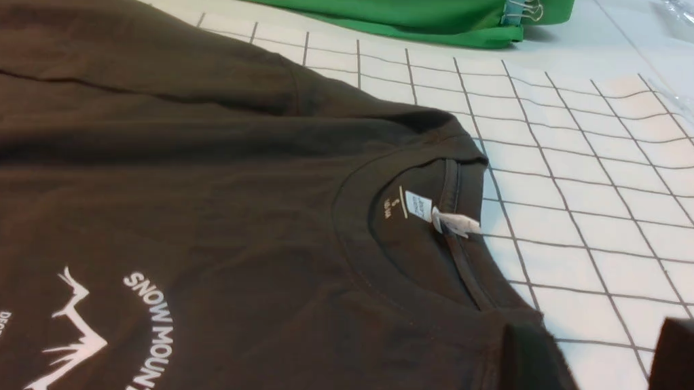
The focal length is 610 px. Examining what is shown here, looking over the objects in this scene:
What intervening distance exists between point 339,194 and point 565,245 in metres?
0.149

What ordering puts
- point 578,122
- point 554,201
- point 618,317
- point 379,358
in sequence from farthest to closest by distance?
point 578,122 > point 554,201 > point 618,317 > point 379,358

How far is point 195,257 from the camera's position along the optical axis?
0.289 m

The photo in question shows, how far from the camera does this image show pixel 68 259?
0.917 feet

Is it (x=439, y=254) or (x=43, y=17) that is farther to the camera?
(x=43, y=17)

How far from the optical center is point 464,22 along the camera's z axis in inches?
24.36

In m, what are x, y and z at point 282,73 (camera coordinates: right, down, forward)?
(-0.043, -0.081, 0.416)

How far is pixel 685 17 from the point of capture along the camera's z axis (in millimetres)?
801

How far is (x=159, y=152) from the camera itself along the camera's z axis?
0.338 m

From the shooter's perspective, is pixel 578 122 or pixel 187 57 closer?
pixel 187 57

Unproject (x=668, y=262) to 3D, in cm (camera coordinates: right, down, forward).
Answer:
(20.2, 4.3, 37.8)

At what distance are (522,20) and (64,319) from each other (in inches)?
20.67

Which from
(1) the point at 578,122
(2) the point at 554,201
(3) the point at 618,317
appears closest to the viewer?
(3) the point at 618,317

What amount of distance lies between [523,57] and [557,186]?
22.8 cm

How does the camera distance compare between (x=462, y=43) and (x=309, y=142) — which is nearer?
(x=309, y=142)

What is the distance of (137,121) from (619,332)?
11.15 inches

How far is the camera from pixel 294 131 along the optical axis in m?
0.368

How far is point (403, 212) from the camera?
33.4cm

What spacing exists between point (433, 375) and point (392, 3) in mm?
435

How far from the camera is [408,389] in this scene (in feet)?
0.828

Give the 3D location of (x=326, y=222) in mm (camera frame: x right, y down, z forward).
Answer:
(-11, 14, 318)

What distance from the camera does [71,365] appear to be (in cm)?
24.2
